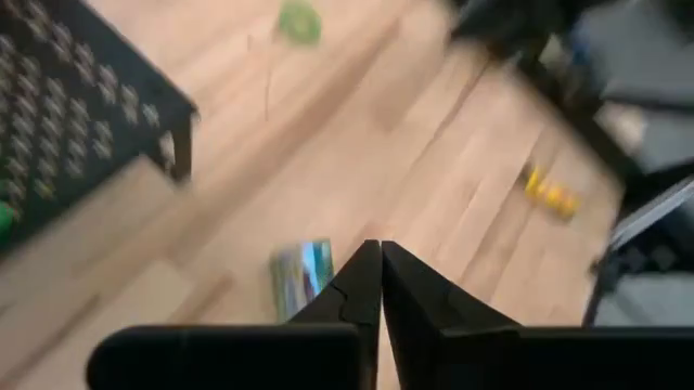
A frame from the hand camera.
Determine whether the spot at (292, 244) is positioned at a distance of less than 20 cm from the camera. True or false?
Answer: False
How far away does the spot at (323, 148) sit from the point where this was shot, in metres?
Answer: I'd estimate 0.397 m.
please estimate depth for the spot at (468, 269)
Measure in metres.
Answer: The camera is 0.434 m from the spot at (468, 269).
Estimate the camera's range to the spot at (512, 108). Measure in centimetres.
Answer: Looks like 54.7 cm.
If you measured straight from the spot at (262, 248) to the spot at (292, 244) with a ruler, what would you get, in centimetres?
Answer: About 2.9 cm apart.
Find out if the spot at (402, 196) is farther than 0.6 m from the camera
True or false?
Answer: False
